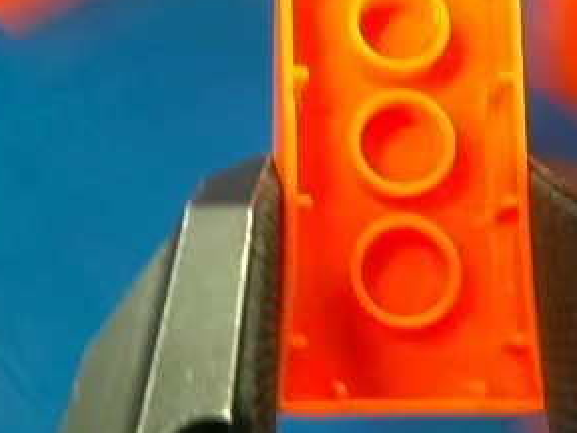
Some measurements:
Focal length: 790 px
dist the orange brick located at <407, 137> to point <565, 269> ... 0.028 m.
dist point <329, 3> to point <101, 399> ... 0.060 m.
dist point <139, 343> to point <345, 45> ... 0.051 m.
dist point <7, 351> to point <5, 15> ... 0.067 m.
